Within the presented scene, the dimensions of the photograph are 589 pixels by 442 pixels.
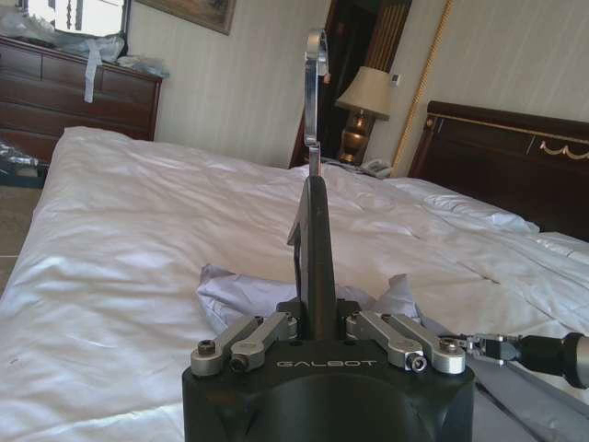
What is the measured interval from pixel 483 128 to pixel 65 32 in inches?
112.62

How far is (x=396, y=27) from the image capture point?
2882 millimetres

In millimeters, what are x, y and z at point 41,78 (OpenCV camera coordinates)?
(-1752, -1013, 2476)

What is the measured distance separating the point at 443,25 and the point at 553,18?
2.438 feet

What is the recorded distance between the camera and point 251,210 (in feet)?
3.322

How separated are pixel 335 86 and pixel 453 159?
1.958m

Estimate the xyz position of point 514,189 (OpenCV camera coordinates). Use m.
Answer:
(1.220, -0.203, 2.009)

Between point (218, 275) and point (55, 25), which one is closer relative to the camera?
point (218, 275)

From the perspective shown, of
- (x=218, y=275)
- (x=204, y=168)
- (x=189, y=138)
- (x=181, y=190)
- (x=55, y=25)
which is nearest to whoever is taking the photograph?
(x=218, y=275)

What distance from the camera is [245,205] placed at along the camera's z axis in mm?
1037

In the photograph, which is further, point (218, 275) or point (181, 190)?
point (181, 190)

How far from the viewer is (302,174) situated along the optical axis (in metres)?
1.983

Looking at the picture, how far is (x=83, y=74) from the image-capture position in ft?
8.435

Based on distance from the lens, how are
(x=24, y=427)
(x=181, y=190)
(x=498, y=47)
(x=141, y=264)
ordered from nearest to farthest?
(x=24, y=427), (x=141, y=264), (x=181, y=190), (x=498, y=47)

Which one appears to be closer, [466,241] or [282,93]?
[466,241]

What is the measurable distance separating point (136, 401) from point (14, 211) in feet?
7.297

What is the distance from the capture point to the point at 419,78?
2.673 meters

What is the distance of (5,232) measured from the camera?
70.52 inches

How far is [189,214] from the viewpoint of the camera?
84.6 cm

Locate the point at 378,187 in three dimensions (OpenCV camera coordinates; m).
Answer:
(0.391, -0.182, 1.720)

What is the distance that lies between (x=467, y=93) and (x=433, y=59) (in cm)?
42.2

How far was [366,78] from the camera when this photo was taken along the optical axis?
2693 mm

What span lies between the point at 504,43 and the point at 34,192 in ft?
10.163
